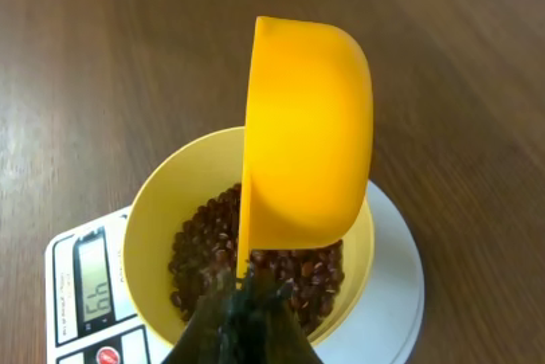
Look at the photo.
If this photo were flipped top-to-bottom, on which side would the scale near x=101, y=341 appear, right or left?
left
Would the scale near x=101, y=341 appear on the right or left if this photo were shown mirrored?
right
